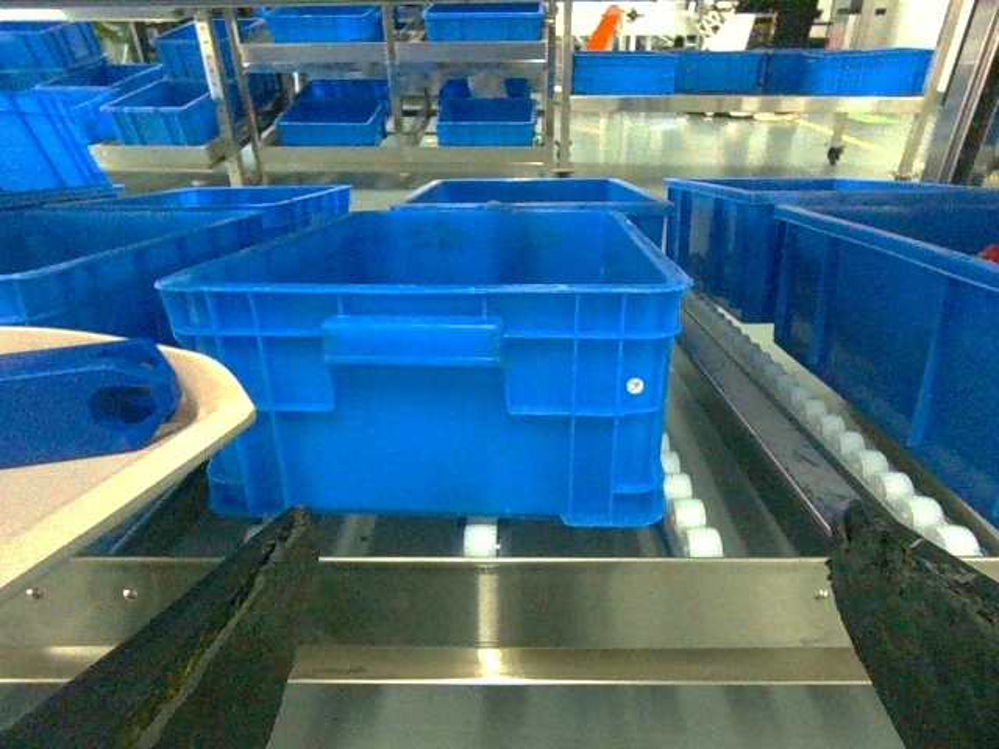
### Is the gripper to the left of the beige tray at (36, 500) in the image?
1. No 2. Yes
1

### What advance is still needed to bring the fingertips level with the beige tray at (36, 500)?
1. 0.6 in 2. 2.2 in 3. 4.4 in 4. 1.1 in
3

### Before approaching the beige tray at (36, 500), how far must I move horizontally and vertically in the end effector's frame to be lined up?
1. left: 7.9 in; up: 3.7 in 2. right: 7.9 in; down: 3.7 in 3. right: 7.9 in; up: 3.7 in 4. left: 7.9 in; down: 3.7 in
4

